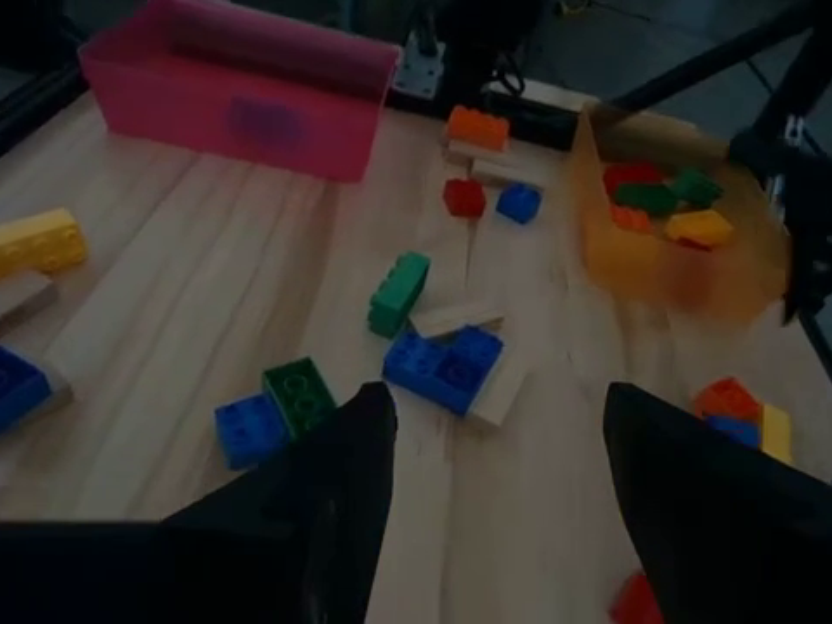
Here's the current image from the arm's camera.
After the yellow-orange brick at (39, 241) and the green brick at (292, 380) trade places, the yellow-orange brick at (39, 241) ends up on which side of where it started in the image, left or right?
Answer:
Right.
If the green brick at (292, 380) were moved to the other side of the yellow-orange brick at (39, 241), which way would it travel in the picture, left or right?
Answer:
Left.
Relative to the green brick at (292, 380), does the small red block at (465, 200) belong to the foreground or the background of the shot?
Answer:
The background.
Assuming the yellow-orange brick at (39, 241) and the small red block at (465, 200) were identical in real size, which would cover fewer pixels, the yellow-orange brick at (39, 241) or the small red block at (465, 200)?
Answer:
The small red block.
